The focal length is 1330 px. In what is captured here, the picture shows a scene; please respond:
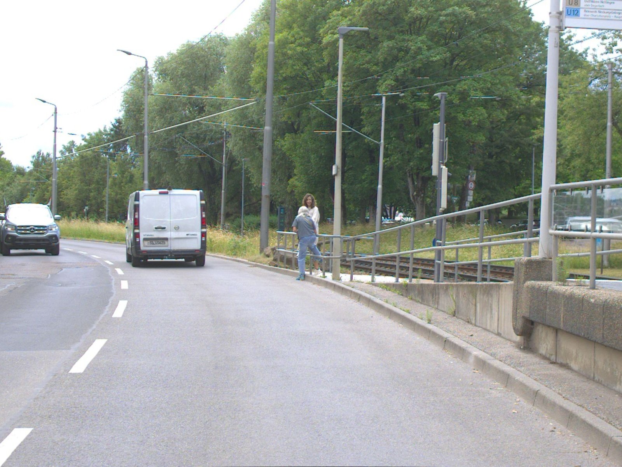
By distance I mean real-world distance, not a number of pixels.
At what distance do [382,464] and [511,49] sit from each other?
207ft

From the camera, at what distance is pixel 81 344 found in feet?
48.6

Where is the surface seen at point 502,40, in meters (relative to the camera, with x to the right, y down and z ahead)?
(9.70, -9.72, 67.45)

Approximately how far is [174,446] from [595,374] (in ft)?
12.3

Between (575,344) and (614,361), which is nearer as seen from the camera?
(614,361)

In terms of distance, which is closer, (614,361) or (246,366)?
(614,361)

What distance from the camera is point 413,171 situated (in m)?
79.9

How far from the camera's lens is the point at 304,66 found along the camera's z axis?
76688mm

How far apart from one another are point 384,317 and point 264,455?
10.6 m

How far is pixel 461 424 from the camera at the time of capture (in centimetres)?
949

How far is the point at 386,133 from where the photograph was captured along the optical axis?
71732 mm

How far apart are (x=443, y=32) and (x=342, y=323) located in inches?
2024

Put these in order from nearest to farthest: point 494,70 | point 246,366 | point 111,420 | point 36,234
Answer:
point 111,420
point 246,366
point 36,234
point 494,70

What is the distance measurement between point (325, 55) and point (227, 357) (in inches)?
2549

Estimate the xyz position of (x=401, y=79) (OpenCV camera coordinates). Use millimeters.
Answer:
(4577, -7725, 67294)

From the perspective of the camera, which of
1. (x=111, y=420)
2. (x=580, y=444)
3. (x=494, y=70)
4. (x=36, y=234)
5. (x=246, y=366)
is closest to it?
(x=580, y=444)

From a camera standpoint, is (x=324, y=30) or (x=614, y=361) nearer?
(x=614, y=361)

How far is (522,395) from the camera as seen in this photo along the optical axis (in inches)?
422

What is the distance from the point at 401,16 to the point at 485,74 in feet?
18.1

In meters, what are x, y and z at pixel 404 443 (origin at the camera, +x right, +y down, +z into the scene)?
(0.62, 1.39, 8.85)

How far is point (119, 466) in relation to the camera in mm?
7957

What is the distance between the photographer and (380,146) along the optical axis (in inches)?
3111

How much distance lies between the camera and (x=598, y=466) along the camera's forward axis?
8.06 m
